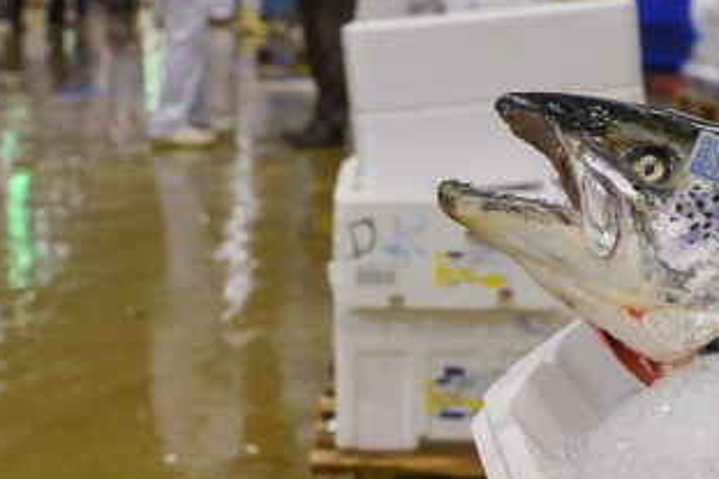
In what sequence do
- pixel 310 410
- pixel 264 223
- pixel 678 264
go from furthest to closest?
pixel 264 223 > pixel 310 410 > pixel 678 264

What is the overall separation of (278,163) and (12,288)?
2.96 m

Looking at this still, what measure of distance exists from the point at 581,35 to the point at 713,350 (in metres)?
1.83

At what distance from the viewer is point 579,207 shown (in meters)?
1.35

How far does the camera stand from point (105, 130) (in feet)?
30.2

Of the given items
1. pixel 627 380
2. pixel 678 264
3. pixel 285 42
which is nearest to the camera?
pixel 678 264

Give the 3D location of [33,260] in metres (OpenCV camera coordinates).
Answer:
(-1.16, 0.07, 5.43)

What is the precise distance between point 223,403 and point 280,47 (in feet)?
36.4

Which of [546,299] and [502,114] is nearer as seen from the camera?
[502,114]

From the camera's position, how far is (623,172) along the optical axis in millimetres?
1331

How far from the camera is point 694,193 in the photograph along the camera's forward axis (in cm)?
131

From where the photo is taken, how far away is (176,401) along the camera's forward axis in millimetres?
3884

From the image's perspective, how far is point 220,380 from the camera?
4.06 m

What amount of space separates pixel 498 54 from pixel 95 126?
21.7ft

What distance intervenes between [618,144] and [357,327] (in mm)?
1737

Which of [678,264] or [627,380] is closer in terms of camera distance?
[678,264]

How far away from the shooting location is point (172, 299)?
4910 millimetres

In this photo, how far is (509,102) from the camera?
145cm

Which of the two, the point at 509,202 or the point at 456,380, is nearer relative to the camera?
the point at 509,202

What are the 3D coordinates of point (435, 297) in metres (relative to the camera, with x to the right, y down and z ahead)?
(0.15, 0.11, 2.99)

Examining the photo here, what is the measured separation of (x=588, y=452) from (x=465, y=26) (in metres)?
1.89

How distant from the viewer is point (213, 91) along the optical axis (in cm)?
1191

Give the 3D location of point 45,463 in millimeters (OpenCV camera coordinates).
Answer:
(-712, 507, 3462)
